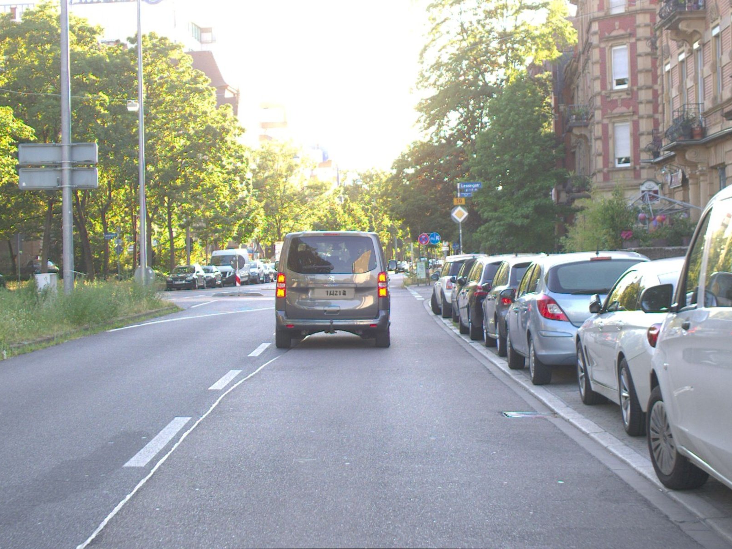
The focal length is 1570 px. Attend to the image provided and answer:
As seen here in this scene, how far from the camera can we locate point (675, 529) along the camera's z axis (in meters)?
8.73

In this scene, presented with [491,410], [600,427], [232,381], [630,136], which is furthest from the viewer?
[630,136]

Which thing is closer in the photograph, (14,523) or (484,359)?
(14,523)

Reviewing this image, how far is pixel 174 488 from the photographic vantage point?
10.2 meters

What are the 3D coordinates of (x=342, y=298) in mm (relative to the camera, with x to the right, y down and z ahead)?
(-359, 380, 24247)

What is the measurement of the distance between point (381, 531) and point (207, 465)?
2.96 metres

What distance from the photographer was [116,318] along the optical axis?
106 feet

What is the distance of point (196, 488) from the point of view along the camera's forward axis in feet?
33.5

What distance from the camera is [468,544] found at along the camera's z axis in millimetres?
8204

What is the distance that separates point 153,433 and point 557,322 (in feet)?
19.2

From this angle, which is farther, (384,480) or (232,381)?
(232,381)

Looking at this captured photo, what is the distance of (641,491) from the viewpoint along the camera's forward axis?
10.2m

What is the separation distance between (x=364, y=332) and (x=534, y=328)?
20.7ft

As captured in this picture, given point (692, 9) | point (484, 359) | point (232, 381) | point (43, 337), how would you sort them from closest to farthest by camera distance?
point (232, 381) → point (484, 359) → point (43, 337) → point (692, 9)

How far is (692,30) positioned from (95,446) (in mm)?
38303

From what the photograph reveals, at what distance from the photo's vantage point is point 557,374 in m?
17.7

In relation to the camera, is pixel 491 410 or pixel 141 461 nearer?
pixel 141 461

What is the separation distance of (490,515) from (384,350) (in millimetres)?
15258

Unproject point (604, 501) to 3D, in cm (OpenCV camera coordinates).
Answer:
(149, 140, 979)

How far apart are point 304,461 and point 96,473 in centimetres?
154

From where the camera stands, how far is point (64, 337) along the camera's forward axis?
2630 centimetres

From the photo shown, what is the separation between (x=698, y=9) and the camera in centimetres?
4563

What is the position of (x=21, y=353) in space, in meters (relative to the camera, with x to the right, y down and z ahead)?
(-4.93, 1.12, 22.44)
